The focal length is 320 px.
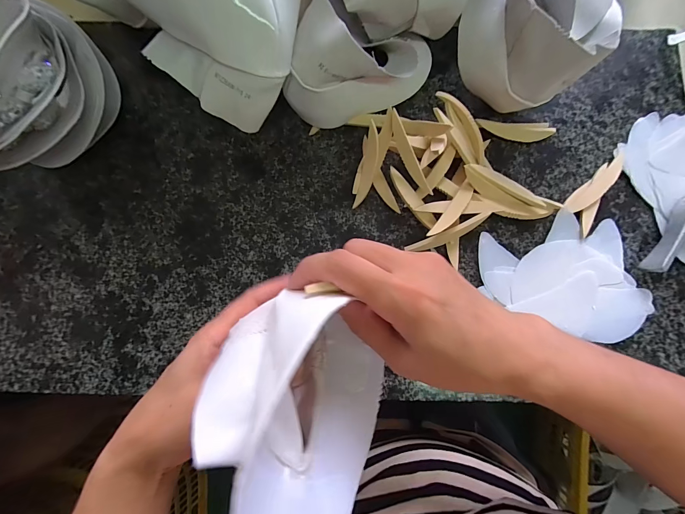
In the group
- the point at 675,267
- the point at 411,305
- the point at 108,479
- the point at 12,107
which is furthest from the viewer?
the point at 675,267

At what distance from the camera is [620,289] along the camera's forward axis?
0.299 meters

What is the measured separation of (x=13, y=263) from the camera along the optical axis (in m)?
0.309

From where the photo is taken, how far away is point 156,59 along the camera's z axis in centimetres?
26.5

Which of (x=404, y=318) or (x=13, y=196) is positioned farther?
(x=13, y=196)

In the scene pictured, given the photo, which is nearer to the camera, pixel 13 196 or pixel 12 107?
pixel 12 107

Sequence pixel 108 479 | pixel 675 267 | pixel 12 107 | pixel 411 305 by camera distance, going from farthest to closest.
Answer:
pixel 675 267 > pixel 12 107 > pixel 108 479 > pixel 411 305

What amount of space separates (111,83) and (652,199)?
53.6cm

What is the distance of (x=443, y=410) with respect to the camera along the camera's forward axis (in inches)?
14.63

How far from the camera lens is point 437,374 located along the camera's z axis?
0.596 ft

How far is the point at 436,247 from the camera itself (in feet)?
1.024

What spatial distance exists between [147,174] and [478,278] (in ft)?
1.111

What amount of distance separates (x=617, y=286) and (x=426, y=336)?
247mm

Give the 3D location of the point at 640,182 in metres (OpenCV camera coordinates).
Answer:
(0.291, -0.073, 0.316)

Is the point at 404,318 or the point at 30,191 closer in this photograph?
the point at 404,318

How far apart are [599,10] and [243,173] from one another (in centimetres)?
34.4

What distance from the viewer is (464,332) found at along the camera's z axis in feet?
0.569

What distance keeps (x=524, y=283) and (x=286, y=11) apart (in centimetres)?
29.7

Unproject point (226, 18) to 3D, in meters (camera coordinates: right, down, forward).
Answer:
(-0.080, -0.164, 0.222)

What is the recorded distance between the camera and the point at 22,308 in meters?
0.303

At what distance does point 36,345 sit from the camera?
0.977ft

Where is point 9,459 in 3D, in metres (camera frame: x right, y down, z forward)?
(-0.583, 0.355, 0.566)

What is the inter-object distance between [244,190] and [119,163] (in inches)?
5.07
